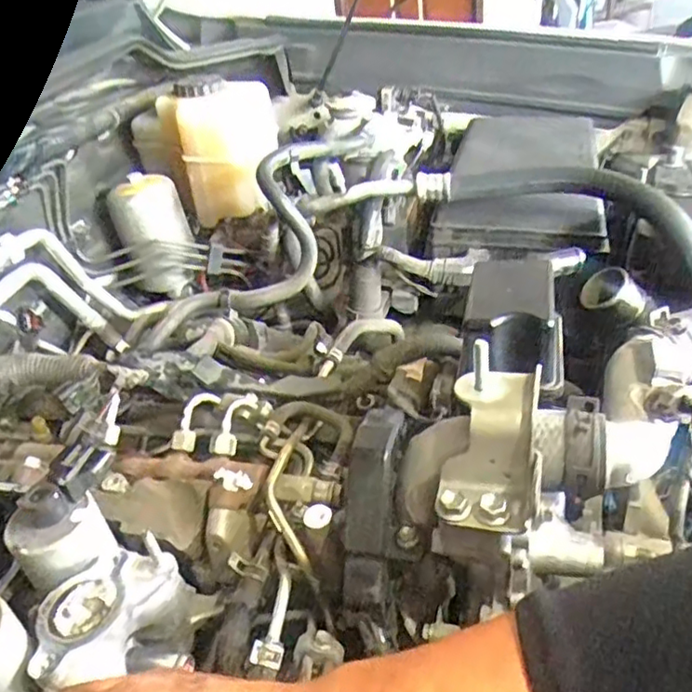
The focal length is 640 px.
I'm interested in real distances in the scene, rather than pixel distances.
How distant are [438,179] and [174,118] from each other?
12.28 inches

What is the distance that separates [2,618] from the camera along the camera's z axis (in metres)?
0.34

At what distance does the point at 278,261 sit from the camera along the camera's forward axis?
732 mm

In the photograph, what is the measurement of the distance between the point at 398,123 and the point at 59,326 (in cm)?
49.9

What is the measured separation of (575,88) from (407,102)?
22.7 centimetres

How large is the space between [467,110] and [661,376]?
25.02 inches

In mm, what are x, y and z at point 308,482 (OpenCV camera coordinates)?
(-27, 96, 448)

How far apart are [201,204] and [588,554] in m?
0.59

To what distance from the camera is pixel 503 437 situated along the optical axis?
1.190 ft

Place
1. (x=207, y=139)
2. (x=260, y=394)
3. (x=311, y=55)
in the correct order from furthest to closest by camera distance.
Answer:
1. (x=311, y=55)
2. (x=207, y=139)
3. (x=260, y=394)

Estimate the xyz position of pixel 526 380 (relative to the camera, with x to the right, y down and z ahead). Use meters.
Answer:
(0.106, 0.020, 0.374)

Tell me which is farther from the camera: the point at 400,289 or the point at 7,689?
the point at 400,289

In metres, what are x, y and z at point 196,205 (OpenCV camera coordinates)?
(-0.181, -0.171, 0.773)

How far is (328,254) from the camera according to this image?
0.83m

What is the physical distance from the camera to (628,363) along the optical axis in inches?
16.67

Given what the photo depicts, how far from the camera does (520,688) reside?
0.26 metres

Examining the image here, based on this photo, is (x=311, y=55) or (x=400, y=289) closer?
(x=400, y=289)

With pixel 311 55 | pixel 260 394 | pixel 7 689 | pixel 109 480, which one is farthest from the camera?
pixel 311 55

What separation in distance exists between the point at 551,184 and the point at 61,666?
549mm

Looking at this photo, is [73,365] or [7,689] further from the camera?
[73,365]

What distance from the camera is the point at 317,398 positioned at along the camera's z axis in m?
0.53

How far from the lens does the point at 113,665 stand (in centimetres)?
34.5

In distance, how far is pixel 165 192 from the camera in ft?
2.40
